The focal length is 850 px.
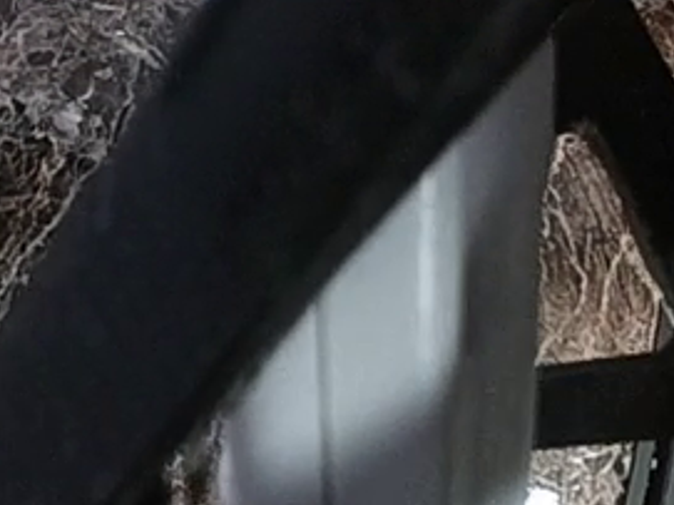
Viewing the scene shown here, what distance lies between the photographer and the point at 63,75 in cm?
29.6

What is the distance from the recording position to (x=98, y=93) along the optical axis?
298mm

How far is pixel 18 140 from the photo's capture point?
0.925ft

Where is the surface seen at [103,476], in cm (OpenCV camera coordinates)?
(-1.1, 1.0, 3.7)

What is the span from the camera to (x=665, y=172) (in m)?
0.110

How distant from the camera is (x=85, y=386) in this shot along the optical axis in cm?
3.7

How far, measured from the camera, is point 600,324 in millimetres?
330

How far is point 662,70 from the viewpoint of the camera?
0.109m

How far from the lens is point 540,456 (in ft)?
0.987

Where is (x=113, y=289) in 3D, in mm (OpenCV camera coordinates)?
(-9, 2, 35)

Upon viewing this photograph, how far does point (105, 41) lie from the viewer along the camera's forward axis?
307 mm
